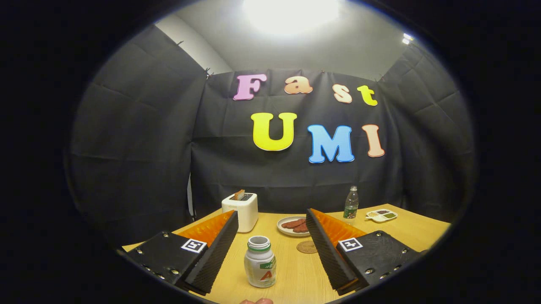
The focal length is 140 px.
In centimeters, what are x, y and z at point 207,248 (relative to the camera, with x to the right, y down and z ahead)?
(-4.7, 7.3, 6.8)

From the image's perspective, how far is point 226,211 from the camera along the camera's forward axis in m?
0.471

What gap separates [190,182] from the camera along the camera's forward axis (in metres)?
0.855

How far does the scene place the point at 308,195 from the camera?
82.8 centimetres

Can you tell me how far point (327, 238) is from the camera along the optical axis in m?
0.087

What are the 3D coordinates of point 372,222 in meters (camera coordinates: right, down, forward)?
(0.467, 0.353, 0.460)

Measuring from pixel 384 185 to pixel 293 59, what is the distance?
240.9cm

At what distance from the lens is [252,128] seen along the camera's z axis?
908 mm

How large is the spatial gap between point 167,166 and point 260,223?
670mm

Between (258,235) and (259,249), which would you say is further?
(258,235)

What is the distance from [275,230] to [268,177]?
394 millimetres

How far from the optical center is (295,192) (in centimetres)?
83.3

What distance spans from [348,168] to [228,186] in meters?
0.814

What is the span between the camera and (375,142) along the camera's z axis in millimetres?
883

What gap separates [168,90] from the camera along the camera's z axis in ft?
2.077

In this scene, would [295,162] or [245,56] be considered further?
[245,56]

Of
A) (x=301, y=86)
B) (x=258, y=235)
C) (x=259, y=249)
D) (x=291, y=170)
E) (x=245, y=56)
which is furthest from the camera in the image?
(x=245, y=56)
